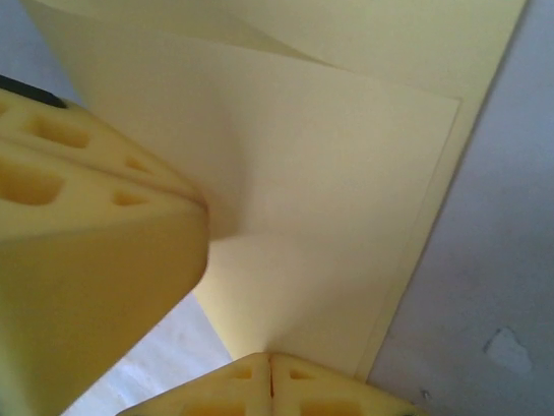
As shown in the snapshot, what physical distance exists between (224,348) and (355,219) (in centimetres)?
5.2

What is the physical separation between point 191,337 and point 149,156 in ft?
0.175

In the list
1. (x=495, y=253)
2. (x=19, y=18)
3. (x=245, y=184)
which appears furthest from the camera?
(x=19, y=18)

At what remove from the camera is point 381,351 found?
7.5 cm

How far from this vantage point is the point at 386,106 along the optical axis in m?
0.063

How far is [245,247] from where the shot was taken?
0.282 feet

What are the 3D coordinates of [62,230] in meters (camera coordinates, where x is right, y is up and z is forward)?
(-0.026, -0.003, 0.047)

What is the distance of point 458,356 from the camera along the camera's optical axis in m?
0.067

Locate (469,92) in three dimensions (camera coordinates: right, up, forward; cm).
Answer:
(2.7, 1.6, 5.6)

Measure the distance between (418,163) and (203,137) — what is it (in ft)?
0.138

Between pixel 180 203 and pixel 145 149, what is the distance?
0.029m

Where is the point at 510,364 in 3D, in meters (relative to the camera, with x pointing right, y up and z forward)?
(0.037, -0.025, 0.063)

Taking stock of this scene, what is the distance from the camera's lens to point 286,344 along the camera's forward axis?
8.7 cm

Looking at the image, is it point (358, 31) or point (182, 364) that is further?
point (182, 364)

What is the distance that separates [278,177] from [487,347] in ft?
0.151

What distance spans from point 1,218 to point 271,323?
59 millimetres

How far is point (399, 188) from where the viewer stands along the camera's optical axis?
65 millimetres

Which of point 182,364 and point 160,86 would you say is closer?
point 160,86

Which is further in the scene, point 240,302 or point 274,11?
point 240,302

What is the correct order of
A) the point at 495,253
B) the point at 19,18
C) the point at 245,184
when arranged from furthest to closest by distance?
the point at 19,18 > the point at 245,184 > the point at 495,253

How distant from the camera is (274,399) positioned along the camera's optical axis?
68mm

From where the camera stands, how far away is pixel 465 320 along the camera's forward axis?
0.065 metres

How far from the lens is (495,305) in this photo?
62mm
